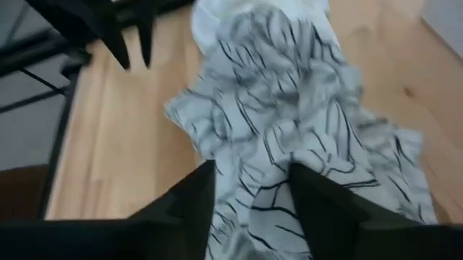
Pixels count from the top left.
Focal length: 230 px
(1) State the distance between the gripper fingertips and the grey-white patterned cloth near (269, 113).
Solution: 9.0 centimetres
